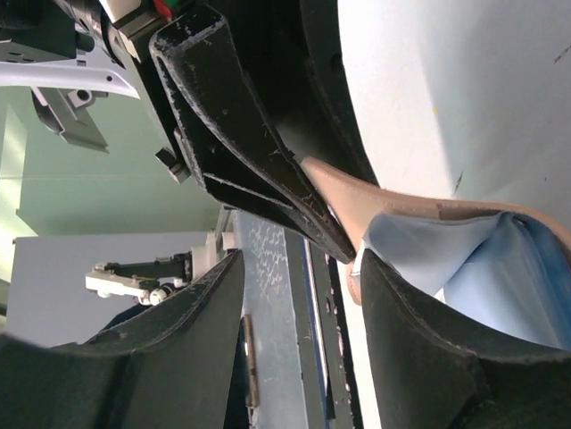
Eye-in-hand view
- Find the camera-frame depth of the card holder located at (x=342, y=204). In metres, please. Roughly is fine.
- Around 0.15m
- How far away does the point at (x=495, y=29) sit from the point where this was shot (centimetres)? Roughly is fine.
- Around 16cm
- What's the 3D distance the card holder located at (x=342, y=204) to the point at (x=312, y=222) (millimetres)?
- Around 21mm
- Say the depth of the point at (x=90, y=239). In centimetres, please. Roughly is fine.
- Around 205cm
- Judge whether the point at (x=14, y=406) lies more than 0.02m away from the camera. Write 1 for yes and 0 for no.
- 1
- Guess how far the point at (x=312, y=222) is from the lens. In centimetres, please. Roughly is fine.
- Around 17cm
